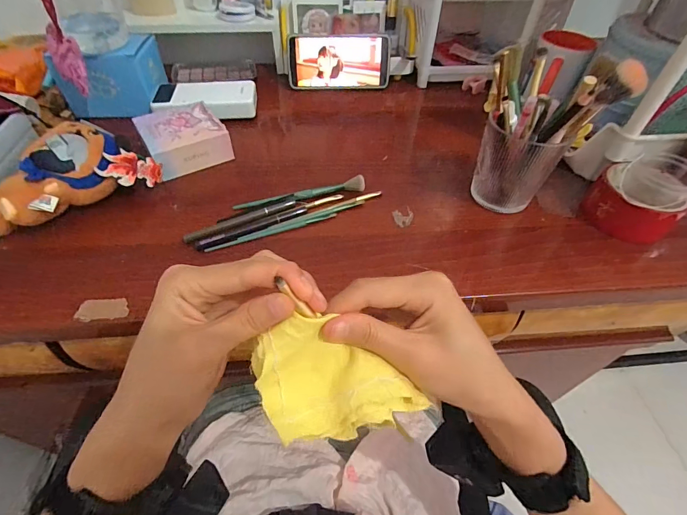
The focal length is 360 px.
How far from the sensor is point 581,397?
1.062m

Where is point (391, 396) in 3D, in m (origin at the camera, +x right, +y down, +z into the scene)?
(0.025, 0.073, 0.186)

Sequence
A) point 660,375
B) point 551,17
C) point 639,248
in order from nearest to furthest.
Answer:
point 639,248 < point 551,17 < point 660,375

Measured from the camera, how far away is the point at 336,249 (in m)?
0.384

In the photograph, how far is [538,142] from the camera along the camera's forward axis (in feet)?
1.154

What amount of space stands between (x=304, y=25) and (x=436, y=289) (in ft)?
2.065

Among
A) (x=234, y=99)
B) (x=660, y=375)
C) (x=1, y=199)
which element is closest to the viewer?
(x=1, y=199)

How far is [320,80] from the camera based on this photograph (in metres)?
0.598

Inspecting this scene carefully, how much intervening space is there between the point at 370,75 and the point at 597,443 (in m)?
1.155

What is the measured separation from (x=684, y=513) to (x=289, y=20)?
1462mm

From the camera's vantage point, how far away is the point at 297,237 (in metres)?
0.389

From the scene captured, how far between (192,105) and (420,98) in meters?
0.385

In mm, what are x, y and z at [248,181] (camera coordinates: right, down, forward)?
(-134, -107, 505)

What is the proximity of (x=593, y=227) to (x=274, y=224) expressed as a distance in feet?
1.203

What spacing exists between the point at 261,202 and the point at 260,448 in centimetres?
28.1

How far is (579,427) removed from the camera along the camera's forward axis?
3.406 feet

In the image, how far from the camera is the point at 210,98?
19.51 inches

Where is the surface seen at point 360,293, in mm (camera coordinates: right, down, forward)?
(10, 20, 200)

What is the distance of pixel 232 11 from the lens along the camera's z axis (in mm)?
584

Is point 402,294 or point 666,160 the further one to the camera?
point 666,160

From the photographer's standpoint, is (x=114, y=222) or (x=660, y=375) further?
(x=660, y=375)

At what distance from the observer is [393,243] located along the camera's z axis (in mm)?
391

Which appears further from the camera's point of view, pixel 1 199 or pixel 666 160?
pixel 666 160
